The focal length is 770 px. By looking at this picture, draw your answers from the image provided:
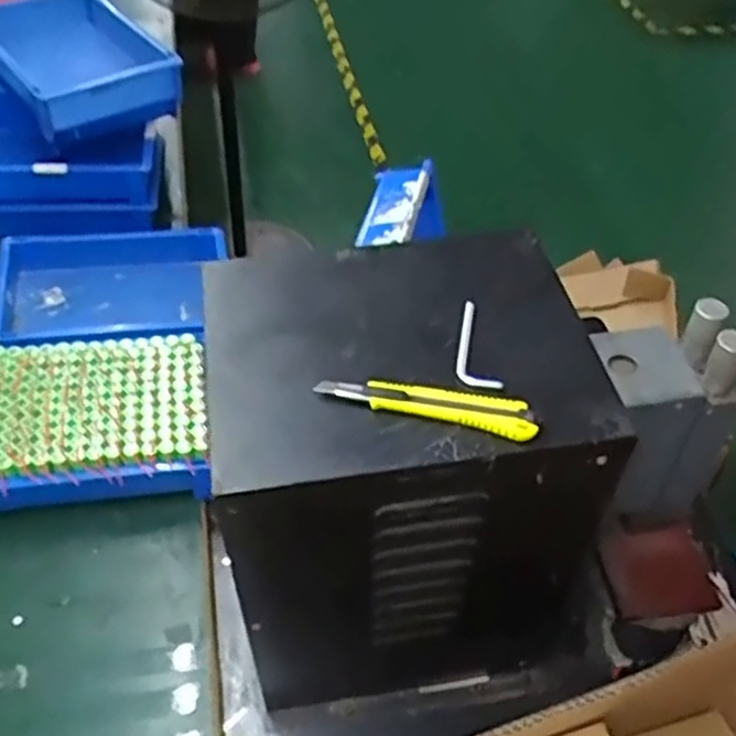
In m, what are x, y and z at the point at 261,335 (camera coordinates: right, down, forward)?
(-0.078, -0.024, 0.568)

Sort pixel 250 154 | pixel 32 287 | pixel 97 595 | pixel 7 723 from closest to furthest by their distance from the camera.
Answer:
pixel 7 723, pixel 97 595, pixel 32 287, pixel 250 154

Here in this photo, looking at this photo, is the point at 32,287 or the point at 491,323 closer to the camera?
the point at 491,323

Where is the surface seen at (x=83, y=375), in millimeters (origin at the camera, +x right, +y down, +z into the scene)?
(-330, 8, 891)

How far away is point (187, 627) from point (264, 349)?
1.201 feet

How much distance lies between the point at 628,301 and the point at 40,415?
974 mm

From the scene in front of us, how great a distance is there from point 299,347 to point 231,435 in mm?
89

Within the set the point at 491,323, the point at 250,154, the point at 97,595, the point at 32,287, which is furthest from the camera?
the point at 250,154

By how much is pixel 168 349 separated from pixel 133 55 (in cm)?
56.1

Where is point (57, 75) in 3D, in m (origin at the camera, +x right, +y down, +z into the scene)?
(-0.486, -0.458, 1.209)

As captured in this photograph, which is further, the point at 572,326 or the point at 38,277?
the point at 38,277

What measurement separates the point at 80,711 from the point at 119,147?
74.4 cm

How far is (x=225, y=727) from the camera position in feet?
2.416

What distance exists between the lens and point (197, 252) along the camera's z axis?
1.121 metres

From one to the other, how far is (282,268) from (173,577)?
0.388m

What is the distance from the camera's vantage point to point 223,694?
2.464ft

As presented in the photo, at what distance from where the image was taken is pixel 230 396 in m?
0.525

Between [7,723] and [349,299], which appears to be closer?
[349,299]

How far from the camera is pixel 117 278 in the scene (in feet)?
3.586

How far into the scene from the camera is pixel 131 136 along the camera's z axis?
110.8cm

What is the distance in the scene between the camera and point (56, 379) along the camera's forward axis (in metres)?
0.882

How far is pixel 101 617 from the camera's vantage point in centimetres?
77.8

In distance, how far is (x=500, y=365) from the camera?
0.532 meters
